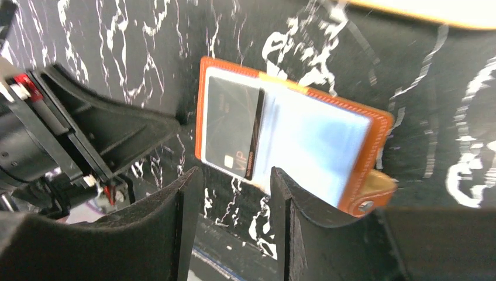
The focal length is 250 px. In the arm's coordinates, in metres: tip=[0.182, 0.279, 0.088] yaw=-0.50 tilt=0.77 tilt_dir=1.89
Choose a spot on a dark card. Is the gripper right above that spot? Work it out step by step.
Dark card: pixel (234, 102)
Spot straight below the gripper: (283, 141)
Gap right in the image ~ -0.044 m
Gap up in the image ~ 0.025 m
Image right, in the arm's axes = (cos(yaw), sin(yaw)) = (cos(-0.50), sin(-0.50)) = (0.878, -0.479)
Image up, in the arm's axes = (-sin(yaw), cos(yaw)) = (0.479, 0.878)
Move = gap right * image right + gap up * image up = -0.044 * (0.878, -0.479) + 0.025 * (0.479, 0.878) = (-0.027, 0.043) m
Goal = tip + move = (0.182, 0.279) + (-0.027, 0.043) = (0.155, 0.322) m
Length of the move = sqrt((-0.027)**2 + 0.043**2) = 0.051 m
Lined up (within 0.02 m)? 0.051 >= 0.02, so no
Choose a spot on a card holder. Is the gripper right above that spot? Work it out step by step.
Card holder: pixel (272, 123)
Spot straight below the gripper: (283, 141)
Gap right in the image ~ -0.009 m
Gap up in the image ~ 0.013 m
Image right, in the arm's axes = (cos(yaw), sin(yaw)) = (cos(-0.50), sin(-0.50)) = (0.878, -0.479)
Image up, in the arm's axes = (-sin(yaw), cos(yaw)) = (0.479, 0.878)
Move = gap right * image right + gap up * image up = -0.009 * (0.878, -0.479) + 0.013 * (0.479, 0.878) = (-0.002, 0.016) m
Goal = tip + move = (0.182, 0.279) + (-0.002, 0.016) = (0.180, 0.295) m
Length of the move = sqrt((-0.002)**2 + 0.016**2) = 0.016 m
Lined up (within 0.02 m)? 0.016 < 0.02, so yes
